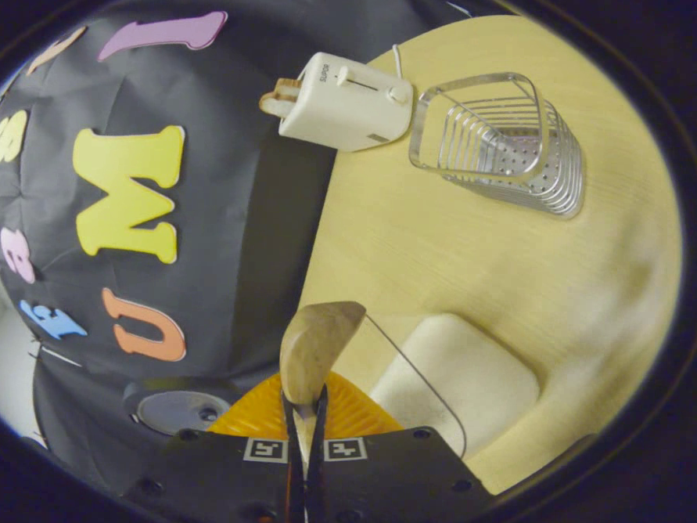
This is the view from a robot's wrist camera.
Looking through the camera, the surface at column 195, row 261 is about 557 millimetres away.
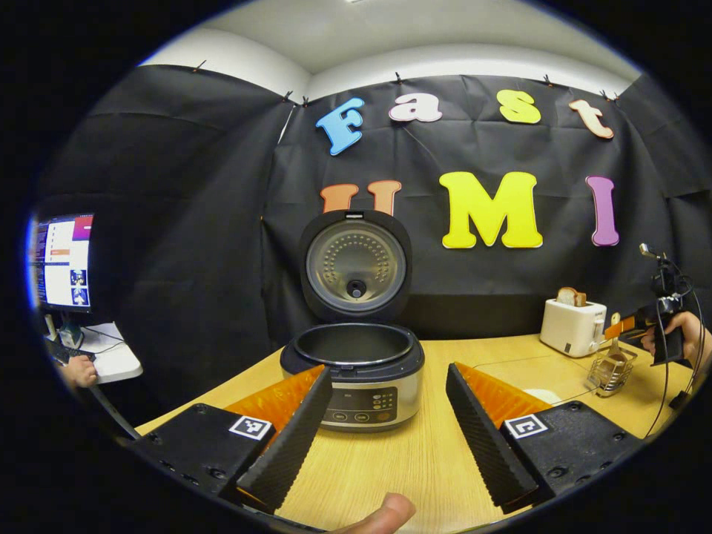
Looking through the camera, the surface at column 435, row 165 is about 682 millimetres away.
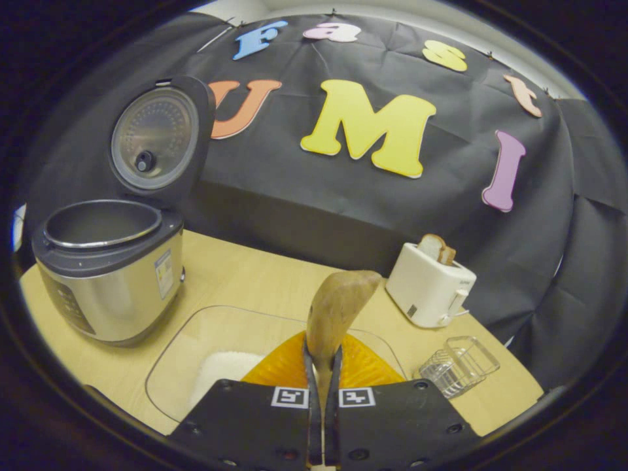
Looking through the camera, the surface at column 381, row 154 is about 551 millimetres away.
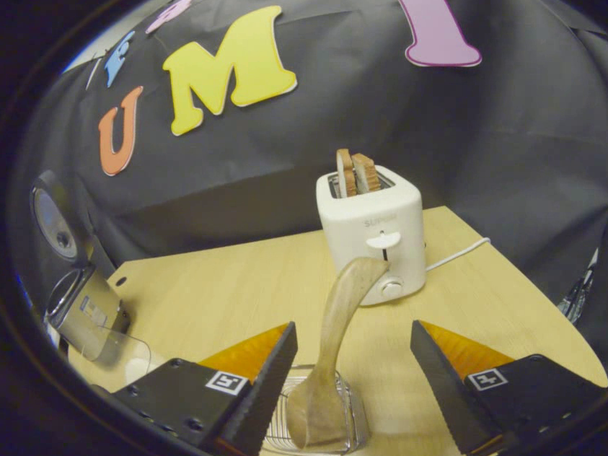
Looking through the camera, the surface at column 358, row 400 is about 171 millimetres away.
